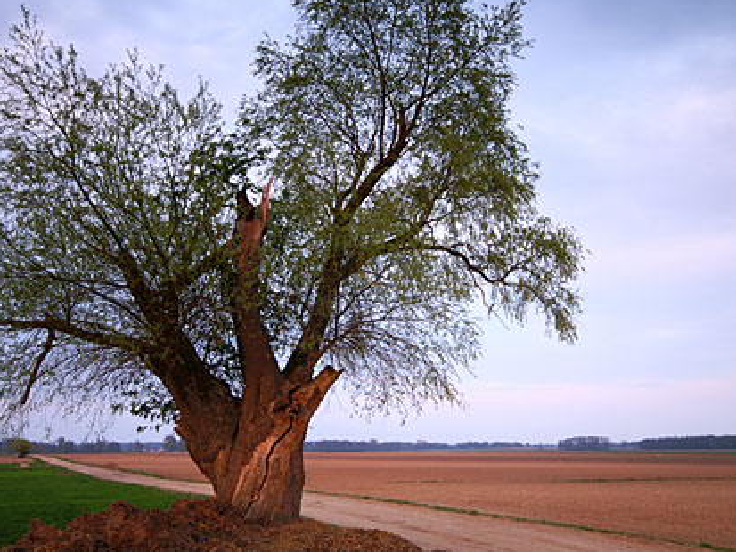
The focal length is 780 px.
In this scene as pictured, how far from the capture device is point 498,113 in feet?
51.8

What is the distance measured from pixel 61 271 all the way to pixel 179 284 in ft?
6.83

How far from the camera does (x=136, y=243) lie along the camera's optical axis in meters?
13.4

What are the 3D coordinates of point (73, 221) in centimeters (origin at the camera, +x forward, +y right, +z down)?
(1367, -511, -95)

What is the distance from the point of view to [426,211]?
14.8 m

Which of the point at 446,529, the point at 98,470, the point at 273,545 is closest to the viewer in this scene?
the point at 273,545

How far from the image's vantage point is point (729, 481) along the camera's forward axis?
71.8 metres

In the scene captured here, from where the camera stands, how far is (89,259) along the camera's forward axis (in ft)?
44.5

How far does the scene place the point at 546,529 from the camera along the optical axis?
27.2 meters

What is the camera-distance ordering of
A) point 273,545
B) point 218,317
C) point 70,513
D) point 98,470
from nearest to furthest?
point 273,545 → point 218,317 → point 70,513 → point 98,470

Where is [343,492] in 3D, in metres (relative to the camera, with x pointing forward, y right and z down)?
(47.58, -1.49, 12.98)

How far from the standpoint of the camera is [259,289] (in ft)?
47.4

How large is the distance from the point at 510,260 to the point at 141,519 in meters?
8.24

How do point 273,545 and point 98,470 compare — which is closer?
point 273,545

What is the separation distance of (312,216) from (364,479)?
181 ft

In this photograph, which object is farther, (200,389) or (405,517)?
(405,517)

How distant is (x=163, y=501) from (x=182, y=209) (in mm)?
27460

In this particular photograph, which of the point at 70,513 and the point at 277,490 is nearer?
the point at 277,490

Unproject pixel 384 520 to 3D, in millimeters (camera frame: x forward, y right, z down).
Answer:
(29057, 595, 8973)

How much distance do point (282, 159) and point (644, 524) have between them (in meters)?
23.3

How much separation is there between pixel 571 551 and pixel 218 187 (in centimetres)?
1360

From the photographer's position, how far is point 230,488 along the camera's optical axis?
1474cm

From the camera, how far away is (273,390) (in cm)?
1489
